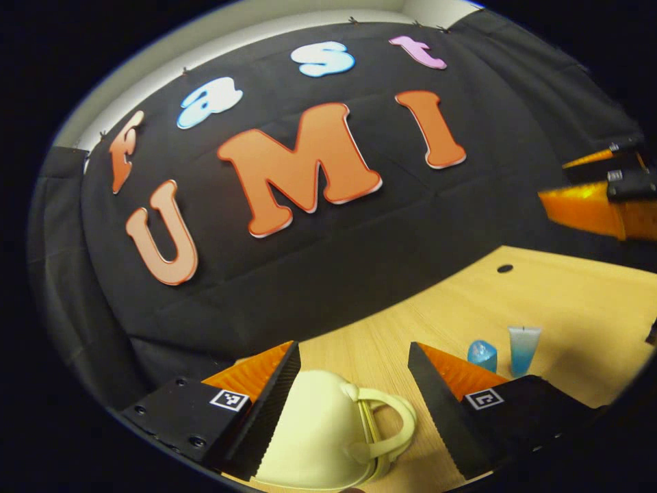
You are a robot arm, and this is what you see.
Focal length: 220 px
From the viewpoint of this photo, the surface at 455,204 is 59.3cm away.
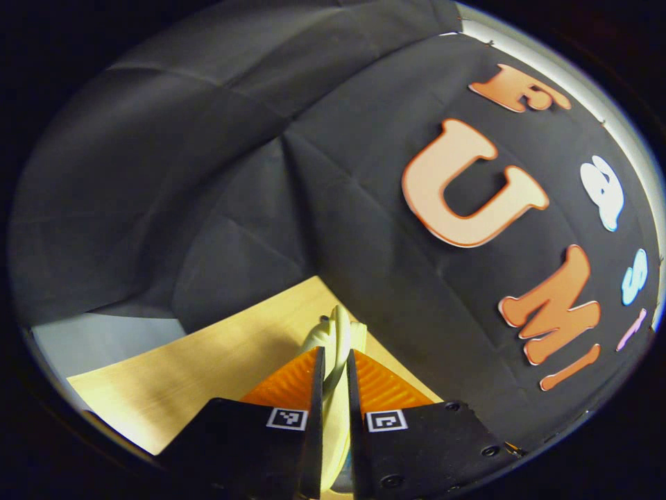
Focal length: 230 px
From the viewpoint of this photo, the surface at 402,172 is 45.8cm away.
